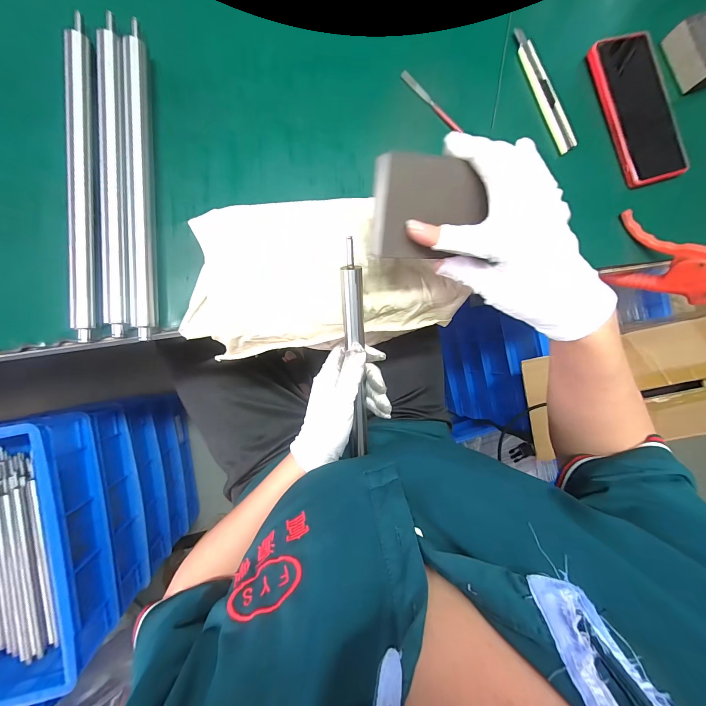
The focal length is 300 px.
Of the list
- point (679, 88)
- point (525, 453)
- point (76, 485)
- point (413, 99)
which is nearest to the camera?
point (413, 99)

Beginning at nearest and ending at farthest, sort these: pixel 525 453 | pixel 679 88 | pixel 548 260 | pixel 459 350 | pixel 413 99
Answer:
pixel 548 260, pixel 413 99, pixel 679 88, pixel 525 453, pixel 459 350

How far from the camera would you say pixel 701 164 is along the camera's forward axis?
35.5cm

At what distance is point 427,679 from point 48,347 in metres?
0.35

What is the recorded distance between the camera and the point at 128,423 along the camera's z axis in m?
0.66

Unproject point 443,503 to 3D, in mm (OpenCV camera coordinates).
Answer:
(63, 105, 207)

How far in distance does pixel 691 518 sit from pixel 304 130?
0.44 meters

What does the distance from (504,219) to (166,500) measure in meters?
0.92

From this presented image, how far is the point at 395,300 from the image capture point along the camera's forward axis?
0.29 metres

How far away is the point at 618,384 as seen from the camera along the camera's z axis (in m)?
0.24

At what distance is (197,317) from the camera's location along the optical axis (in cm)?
26.0

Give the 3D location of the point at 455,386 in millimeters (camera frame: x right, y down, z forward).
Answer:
(328, 109, 953)

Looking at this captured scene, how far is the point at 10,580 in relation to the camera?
0.45 meters

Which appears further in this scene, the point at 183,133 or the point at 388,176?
the point at 183,133

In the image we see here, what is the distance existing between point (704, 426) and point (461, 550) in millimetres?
618

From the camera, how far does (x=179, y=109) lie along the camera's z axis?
0.871ft

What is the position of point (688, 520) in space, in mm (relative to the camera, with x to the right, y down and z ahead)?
(229, 115, 203)

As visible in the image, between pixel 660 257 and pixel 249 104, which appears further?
pixel 660 257

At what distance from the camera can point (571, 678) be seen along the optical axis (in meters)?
0.13

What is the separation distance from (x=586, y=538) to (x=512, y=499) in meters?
0.04

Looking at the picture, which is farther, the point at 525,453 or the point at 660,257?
the point at 525,453

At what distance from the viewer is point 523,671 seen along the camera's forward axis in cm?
14.0

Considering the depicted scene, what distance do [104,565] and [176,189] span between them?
0.66 metres
